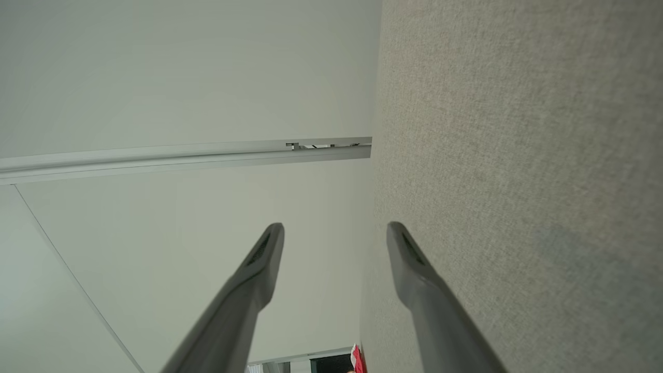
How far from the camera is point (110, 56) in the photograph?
1.861ft

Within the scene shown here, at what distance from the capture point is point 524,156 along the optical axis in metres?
0.122

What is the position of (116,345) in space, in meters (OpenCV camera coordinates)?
(-0.807, 0.516, 0.926)

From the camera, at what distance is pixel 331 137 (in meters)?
0.701

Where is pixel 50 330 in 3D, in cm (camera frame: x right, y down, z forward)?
(-101.2, 44.2, 86.2)

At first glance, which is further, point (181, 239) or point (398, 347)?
point (181, 239)

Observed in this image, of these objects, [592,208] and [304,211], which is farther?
[304,211]

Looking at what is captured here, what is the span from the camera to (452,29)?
17.4 cm

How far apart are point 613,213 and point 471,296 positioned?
0.092 metres

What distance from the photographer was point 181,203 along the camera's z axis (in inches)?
29.11

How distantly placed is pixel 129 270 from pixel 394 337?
35.03 inches

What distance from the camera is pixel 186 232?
30.76 inches

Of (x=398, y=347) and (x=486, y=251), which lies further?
(x=398, y=347)

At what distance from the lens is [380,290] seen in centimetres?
35.1

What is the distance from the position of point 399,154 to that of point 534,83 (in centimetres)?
15.6

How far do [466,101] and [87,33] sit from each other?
0.812 m

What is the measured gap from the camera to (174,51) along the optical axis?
1.895ft

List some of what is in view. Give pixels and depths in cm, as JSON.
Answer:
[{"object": "grey tabletop", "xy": [585, 269], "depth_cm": 9.6}]
